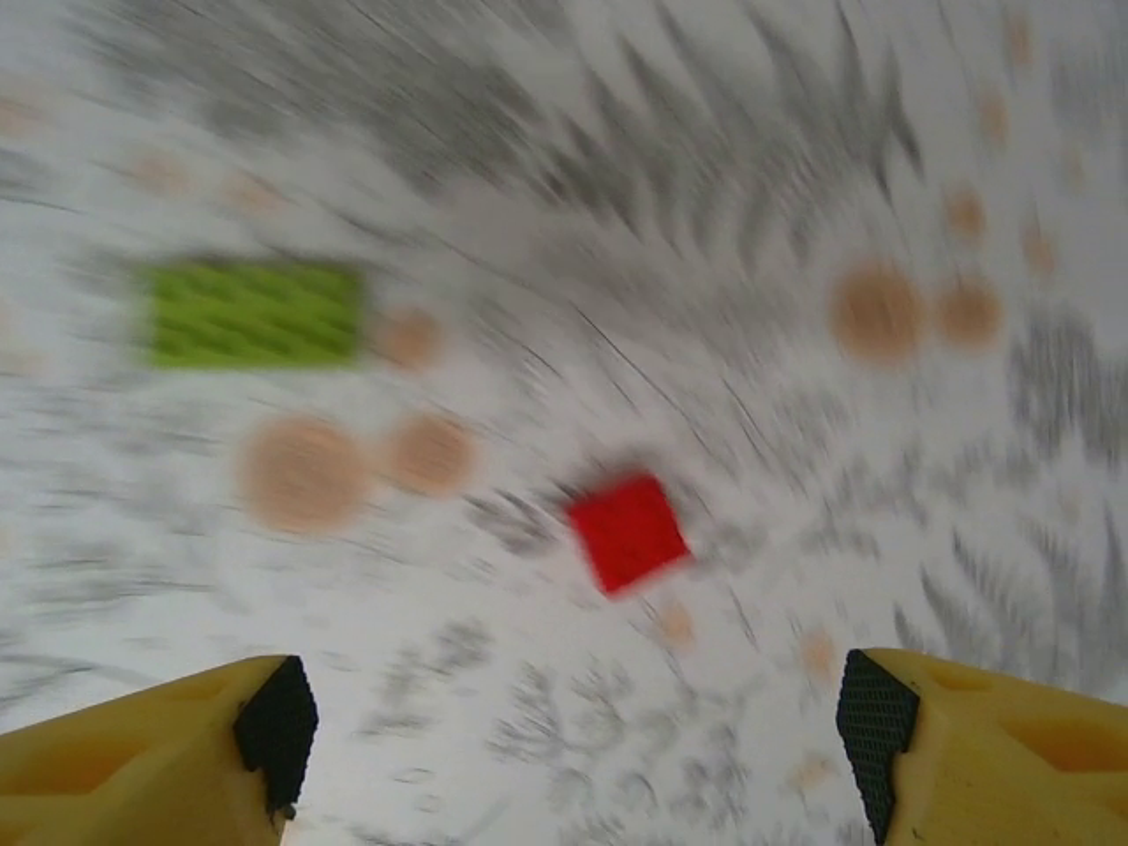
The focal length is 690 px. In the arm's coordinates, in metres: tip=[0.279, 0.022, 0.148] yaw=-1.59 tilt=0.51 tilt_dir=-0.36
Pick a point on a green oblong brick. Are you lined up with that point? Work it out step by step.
Green oblong brick: pixel (252, 314)
Going straight down, the gripper lands at: (494, 545)
Error right in the picture ≈ -0.074 m
Error up in the picture ≈ 0.075 m
Picture right, in the arm's axes = (cos(yaw), sin(yaw)) = (cos(-1.59), sin(-1.59)) = (-0.019, -1.000)
Picture up, in the arm's axes = (-sin(yaw), cos(yaw)) = (1.000, -0.019)
Move = error right × picture right + error up × picture up = -0.074 × (-0.019, -1.000) + 0.075 × (1.000, -0.019) = (0.076, 0.073) m
Target = tip + move = (0.279, 0.022) + (0.076, 0.073) = (0.355, 0.095) m
Length of the move = √(0.076² + 0.073²) = 0.105 m
Lined up (within 0.02 m)? 0.105 ≥ 0.02, so no
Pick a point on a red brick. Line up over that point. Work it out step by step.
Red brick: pixel (626, 533)
Going straight down, the gripper lands at: (494, 545)
Error right in the picture ≈ 0.042 m
Error up in the picture ≈ 0.005 m
Picture right, in the arm's axes = (cos(yaw), sin(yaw)) = (cos(-1.59), sin(-1.59)) = (-0.019, -1.000)
Picture up, in the arm's axes = (-sin(yaw), cos(yaw)) = (1.000, -0.019)
Move = error right × picture right + error up × picture up = 0.042 × (-0.019, -1.000) + 0.005 × (1.000, -0.019) = (0.004, -0.042) m
Target = tip + move = (0.279, 0.022) + (0.004, -0.042) = (0.283, -0.020) m
Length of the move = √(0.004² + (-0.042)²) = 0.042 m
Lined up before moving (within 0.02 m)? 0.042 ≥ 0.02, so no
